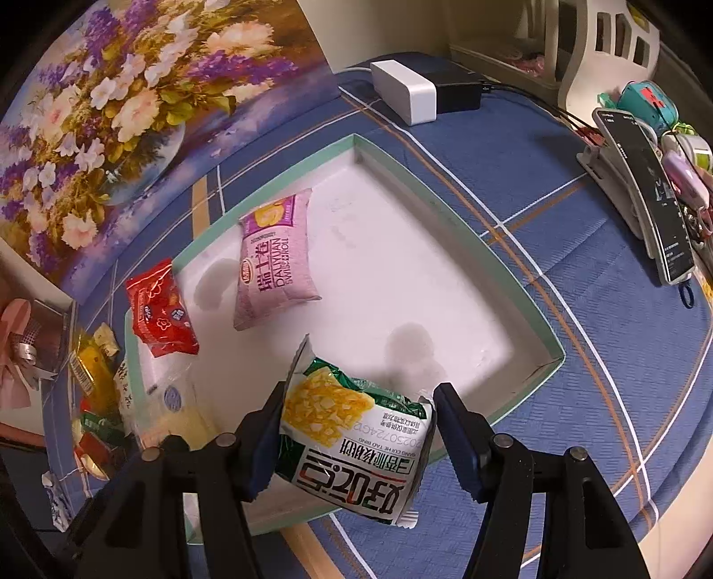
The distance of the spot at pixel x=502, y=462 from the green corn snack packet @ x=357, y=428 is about 5.1 cm.
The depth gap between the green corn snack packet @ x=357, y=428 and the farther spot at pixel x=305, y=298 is 7.4 cm.
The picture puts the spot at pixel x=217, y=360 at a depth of 19.5 cm.
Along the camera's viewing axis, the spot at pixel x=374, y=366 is 16.5 cm out.
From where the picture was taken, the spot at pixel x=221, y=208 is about 25.8 cm away.
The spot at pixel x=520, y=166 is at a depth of 18.7 cm.
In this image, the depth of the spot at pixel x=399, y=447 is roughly 8.9 cm.
